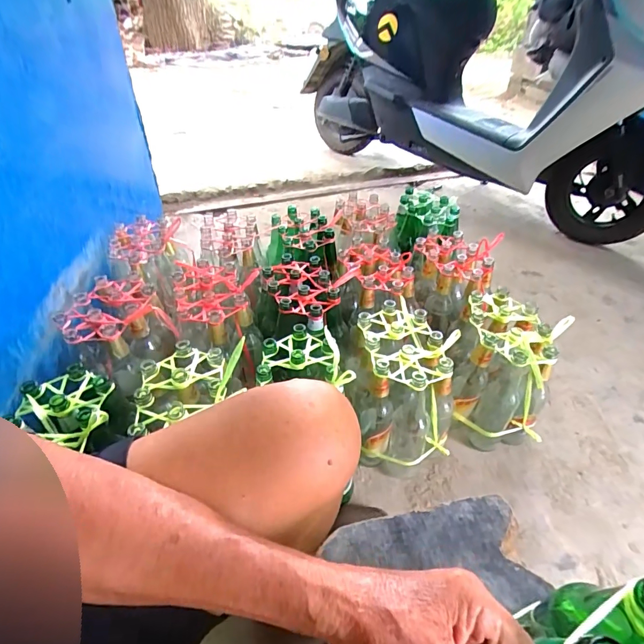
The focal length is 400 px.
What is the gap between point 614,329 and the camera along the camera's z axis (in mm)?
1280

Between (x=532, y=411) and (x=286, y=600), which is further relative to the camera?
(x=532, y=411)

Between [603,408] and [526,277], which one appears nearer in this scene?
[603,408]

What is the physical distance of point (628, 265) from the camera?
5.210 feet

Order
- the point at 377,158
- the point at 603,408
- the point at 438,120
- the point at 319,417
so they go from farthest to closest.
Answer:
1. the point at 377,158
2. the point at 438,120
3. the point at 603,408
4. the point at 319,417

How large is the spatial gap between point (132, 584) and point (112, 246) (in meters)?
0.99

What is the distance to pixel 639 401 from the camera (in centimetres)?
104.8

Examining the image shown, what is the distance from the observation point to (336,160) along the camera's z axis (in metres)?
2.48

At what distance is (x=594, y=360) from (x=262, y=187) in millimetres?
1660

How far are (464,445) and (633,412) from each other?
489 mm

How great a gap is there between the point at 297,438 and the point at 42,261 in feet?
2.54

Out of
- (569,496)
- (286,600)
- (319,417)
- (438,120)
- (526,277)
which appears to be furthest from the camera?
(438,120)

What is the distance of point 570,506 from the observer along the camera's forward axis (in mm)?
824

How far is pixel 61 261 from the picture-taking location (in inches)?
35.41

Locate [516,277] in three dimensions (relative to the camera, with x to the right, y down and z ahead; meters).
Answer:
(0.714, -0.164, 1.469)

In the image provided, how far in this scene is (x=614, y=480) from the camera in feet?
2.87

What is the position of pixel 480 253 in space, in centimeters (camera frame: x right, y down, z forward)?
(42.0, -18.1, 106.3)

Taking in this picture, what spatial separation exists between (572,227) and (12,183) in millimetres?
1900

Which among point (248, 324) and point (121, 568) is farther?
point (248, 324)

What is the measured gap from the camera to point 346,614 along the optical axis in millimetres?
242

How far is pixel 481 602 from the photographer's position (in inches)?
10.04

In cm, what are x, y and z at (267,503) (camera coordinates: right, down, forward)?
(-4.1, 13.6, 30.0)

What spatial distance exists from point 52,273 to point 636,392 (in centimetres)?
145.4
